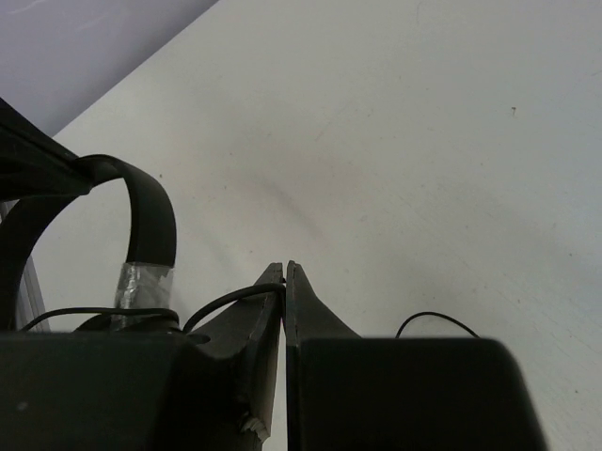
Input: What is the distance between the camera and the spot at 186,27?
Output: 61.6 cm
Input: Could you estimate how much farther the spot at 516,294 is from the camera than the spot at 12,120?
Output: 9.5 cm
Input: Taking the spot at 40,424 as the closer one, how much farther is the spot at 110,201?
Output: 46.2 cm
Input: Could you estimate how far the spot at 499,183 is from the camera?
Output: 32.7 cm
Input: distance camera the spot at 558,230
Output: 29.4 cm
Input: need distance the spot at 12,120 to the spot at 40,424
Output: 22.0 cm
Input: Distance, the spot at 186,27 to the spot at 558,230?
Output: 61.8 cm
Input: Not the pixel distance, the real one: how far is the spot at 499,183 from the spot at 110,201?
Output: 46.3 cm
